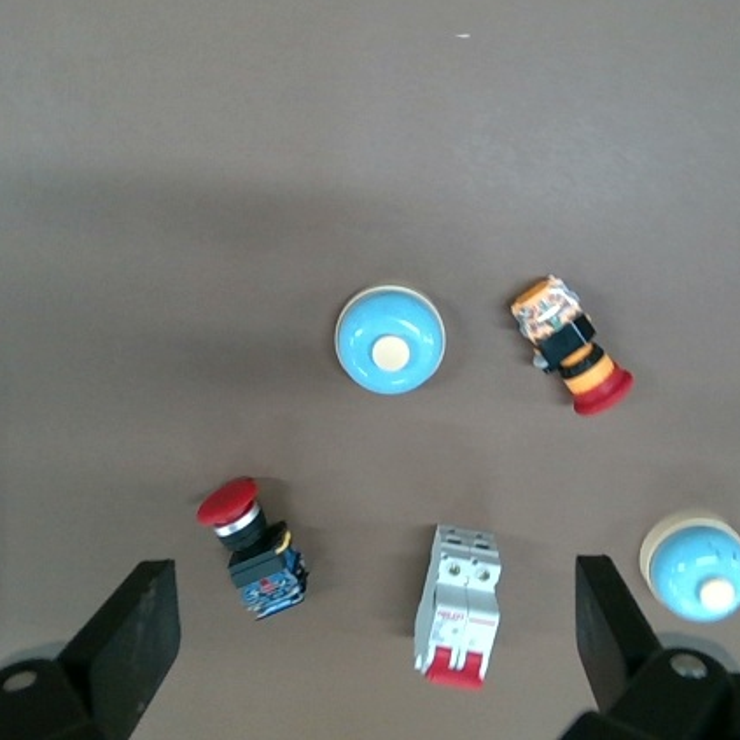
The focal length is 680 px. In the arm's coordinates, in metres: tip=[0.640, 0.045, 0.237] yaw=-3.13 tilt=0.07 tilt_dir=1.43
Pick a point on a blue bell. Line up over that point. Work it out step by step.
Blue bell: at (390, 336)
Where the gripper would land: (400, 365)
Gap right in the picture ≈ -0.005 m
Gap up in the picture ≈ 0.015 m
Picture right, in the arm's axes = (cos(yaw), sin(yaw)) = (cos(-3.13), sin(-3.13)) = (-1.000, -0.012)
Picture up, in the arm's axes = (-sin(yaw), cos(yaw)) = (0.012, -1.000)
Move = gap right × picture right + gap up × picture up = -0.005 × (-1.000, -0.012) + 0.015 × (0.012, -1.000) = (0.005, -0.015) m
Goal = tip + move = (0.640, 0.045) + (0.005, -0.015) = (0.645, 0.030) m
Length of the move = √(0.005² + (-0.015)²) = 0.016 m
Lined up before the move (within 0.02 m)? 0.016 < 0.02, so yes
